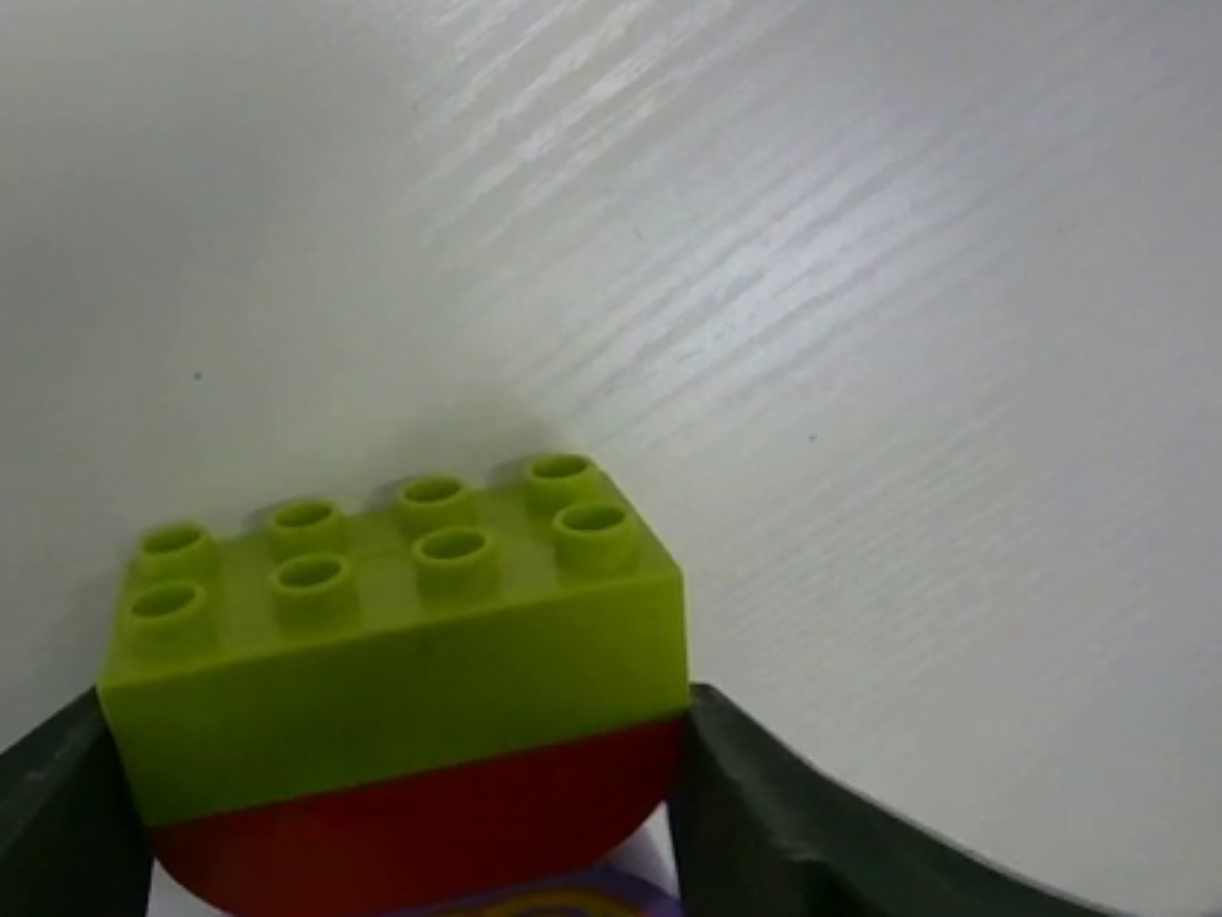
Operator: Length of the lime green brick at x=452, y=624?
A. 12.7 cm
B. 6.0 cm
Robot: B. 6.0 cm
